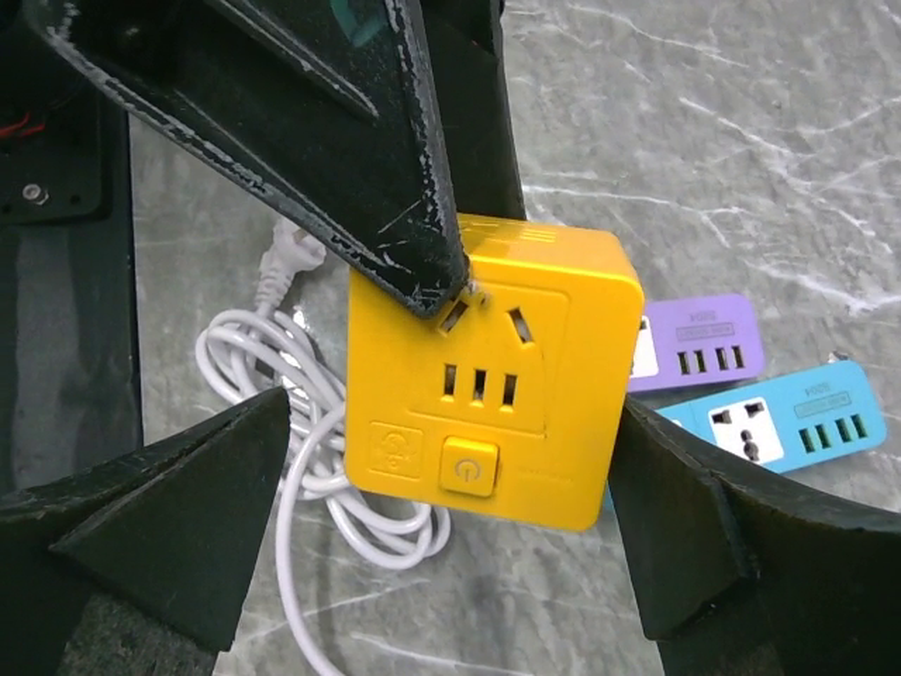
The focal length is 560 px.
> If the robot finishes with the yellow plug adapter and moves on to the purple power strip, is its sideways motion in the image to the left or right?
Right.
> After rotating the frame by 180°, which direction from the purple power strip, right or left, would you look to find the yellow plug adapter?
Right.
> Which direction should the purple power strip be pushed, away from the camera or toward the camera, so it ends up the same distance from the lens as the yellow plug adapter?
Toward the camera.
